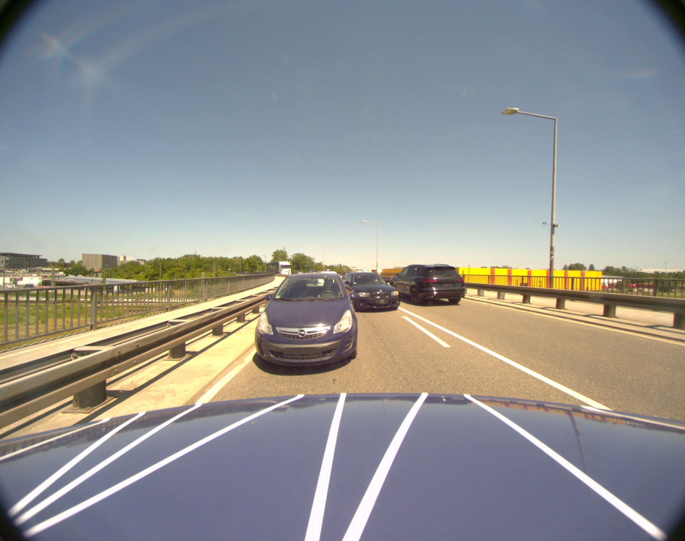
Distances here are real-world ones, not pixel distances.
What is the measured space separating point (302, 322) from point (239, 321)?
2540mm

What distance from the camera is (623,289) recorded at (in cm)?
838

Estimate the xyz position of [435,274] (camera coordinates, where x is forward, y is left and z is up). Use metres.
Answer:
(9.03, -3.44, -0.05)

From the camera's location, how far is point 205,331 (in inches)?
167

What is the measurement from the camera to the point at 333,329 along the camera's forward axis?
3617mm

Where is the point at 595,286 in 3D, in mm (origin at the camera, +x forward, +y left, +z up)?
(9150, -9580, -495)

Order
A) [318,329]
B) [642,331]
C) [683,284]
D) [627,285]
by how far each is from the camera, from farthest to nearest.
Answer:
[627,285], [683,284], [642,331], [318,329]

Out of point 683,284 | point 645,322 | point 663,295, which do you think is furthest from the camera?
point 663,295

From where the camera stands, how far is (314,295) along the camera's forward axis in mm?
6448

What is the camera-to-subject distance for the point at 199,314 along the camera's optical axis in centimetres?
809

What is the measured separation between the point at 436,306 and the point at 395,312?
2.47 m

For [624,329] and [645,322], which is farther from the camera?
[645,322]

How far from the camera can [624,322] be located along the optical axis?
254 inches

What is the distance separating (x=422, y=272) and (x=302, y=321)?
23.5 ft

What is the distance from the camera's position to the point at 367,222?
36.3m

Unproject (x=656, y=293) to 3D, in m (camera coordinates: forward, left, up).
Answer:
(7.52, -9.76, -0.65)

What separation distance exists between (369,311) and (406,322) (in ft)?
4.79

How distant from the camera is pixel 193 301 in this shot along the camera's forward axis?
352 inches

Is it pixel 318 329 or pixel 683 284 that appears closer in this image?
pixel 318 329

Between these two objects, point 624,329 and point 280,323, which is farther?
point 624,329

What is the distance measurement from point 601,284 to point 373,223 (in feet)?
95.4

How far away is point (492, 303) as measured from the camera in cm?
1027

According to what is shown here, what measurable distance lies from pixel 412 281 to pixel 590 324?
17.5 feet
